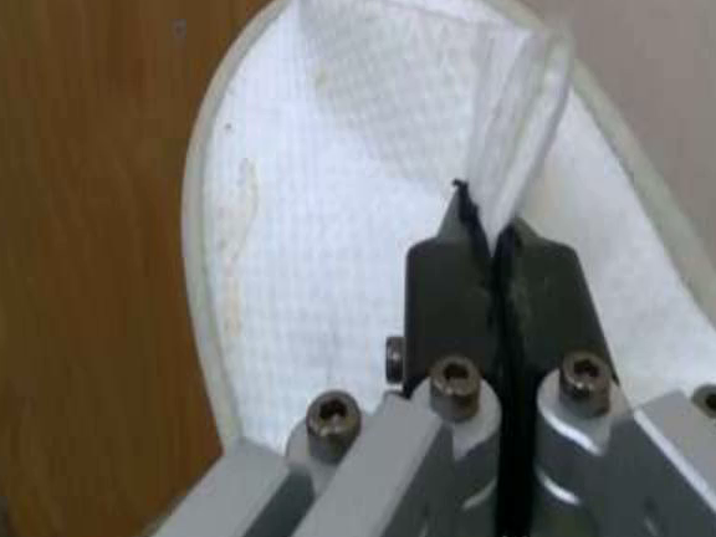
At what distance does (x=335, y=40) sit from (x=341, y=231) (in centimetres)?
4.1

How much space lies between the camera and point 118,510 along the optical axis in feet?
1.62

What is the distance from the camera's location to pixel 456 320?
0.10 m

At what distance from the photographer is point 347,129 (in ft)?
0.52

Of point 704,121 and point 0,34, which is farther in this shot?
point 704,121

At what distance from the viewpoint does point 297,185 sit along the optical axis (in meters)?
0.16

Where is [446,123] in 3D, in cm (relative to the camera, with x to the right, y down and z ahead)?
(2.2, -2.7, 14.6)

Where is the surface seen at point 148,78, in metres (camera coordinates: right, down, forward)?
(-0.131, -0.091, 0.400)

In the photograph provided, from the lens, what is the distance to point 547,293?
107mm

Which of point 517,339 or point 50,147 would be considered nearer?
point 517,339

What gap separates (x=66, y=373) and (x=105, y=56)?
0.523ft

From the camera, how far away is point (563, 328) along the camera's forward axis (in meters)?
0.10

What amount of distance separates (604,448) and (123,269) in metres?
0.40

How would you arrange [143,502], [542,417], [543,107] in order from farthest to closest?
[143,502], [543,107], [542,417]

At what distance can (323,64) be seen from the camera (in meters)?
0.16

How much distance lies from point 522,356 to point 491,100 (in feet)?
0.20

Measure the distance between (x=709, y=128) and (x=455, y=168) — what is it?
35.9 cm

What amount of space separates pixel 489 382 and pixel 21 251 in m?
0.36

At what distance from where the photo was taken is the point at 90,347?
1.418 ft

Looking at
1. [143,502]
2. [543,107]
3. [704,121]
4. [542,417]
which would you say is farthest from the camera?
[143,502]

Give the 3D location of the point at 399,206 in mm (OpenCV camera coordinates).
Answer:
(10, -11, 148)

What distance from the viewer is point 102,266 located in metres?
0.42

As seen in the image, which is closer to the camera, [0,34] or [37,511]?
[0,34]
